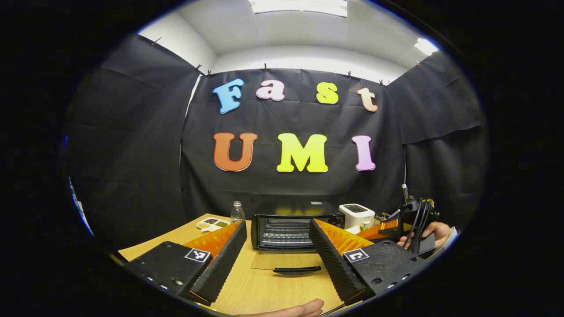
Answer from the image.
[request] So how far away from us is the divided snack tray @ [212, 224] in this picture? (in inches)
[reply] Somewhere near 22.6in.
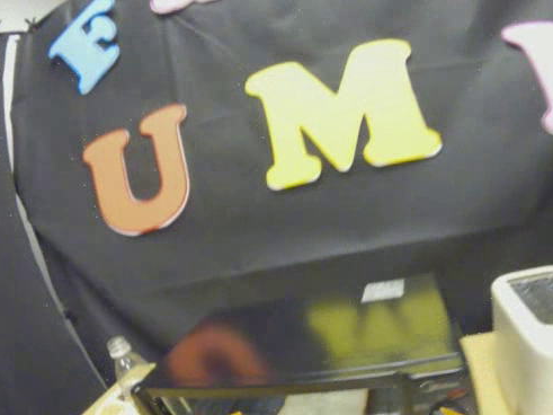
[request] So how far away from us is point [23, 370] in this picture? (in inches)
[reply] Somewhere near 29.6in.
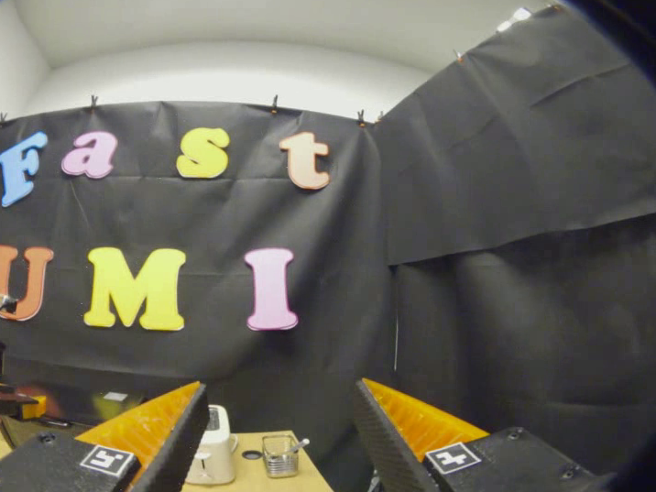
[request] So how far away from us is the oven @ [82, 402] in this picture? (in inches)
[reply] Somewhere near 15.6in.
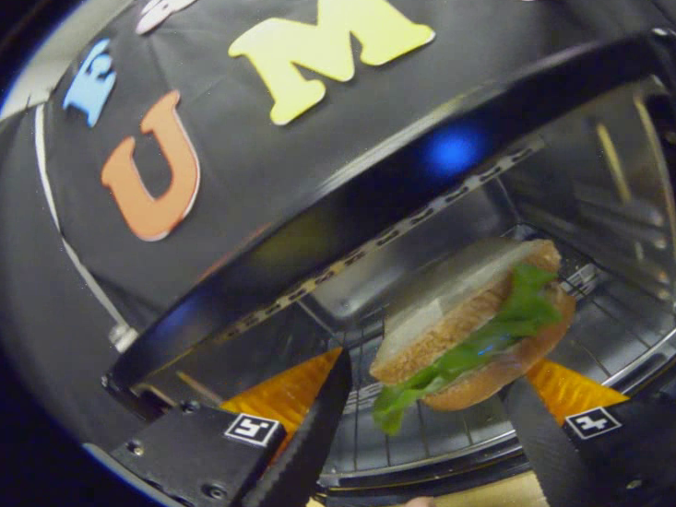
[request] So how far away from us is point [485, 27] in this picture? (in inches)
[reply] Somewhere near 13.7in.
